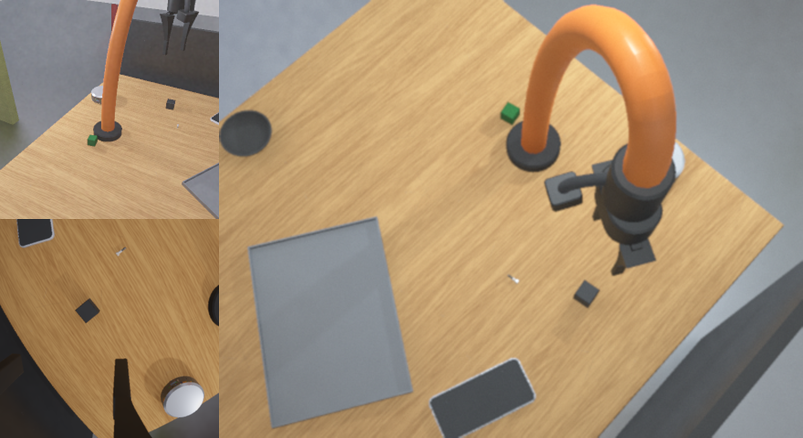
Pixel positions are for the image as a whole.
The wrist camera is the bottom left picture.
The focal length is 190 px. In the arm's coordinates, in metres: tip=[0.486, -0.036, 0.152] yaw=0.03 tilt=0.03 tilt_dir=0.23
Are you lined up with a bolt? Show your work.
Bolt: pixel (120, 251)
Where the gripper would land: (95, 315)
Error right in the image ≈ 0.044 m
Error up in the image ≈ 0.108 m
Image right, in the arm's axes = (cos(yaw), sin(yaw)) = (cos(0.03), sin(0.03)) = (1.000, 0.030)
Image up, in the arm's axes = (-sin(yaw), cos(yaw)) = (-0.030, 1.000)
Move = error right * image right + error up * image up = 0.044 * (1.000, 0.030) + 0.108 * (-0.030, 1.000) = (0.041, 0.109) m
Goal = tip + move = (0.486, -0.036) + (0.041, 0.109) = (0.527, 0.073) m
Distance to move = sqrt(0.041^2 + 0.109^2) = 0.116 m
Lined up (within 0.02 m)? 0.116 >= 0.02, so no
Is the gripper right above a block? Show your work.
Block: pixel (88, 310)
Where the gripper would land: (95, 315)
Error right in the image ≈ -0.009 m
Error up in the image ≈ 0.011 m
Image right, in the arm's axes = (cos(yaw), sin(yaw)) = (cos(0.03), sin(0.03)) = (1.000, 0.030)
Image up, in the arm's axes = (-sin(yaw), cos(yaw)) = (-0.030, 1.000)
Move = error right * image right + error up * image up = -0.009 * (1.000, 0.030) + 0.011 * (-0.030, 1.000) = (-0.009, 0.011) m
Goal = tip + move = (0.486, -0.036) + (-0.009, 0.011) = (0.477, -0.025) m
Distance to move = sqrt((-0.009)^2 + 0.011^2) = 0.014 m
Lined up (within 0.02 m)? 0.014 < 0.02, so yes
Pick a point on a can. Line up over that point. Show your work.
Can: pixel (181, 396)
Where the gripper would land: (95, 315)
Error right in the image ≈ 0.156 m
Error up in the image ≈ -0.153 m
Image right, in the arm's axes = (cos(yaw), sin(yaw)) = (cos(0.03), sin(0.03)) = (1.000, 0.030)
Image up, in the arm's axes = (-sin(yaw), cos(yaw)) = (-0.030, 1.000)
Move = error right * image right + error up * image up = 0.156 * (1.000, 0.030) + (-0.153) * (-0.030, 1.000) = (0.161, -0.148) m
Goal = tip + move = (0.486, -0.036) + (0.161, -0.148) = (0.647, -0.184) m
Distance to move = sqrt(0.161^2 + (-0.148)^2) = 0.219 m
Lined up before moving (within 0.02 m)? 0.219 >= 0.02, so no
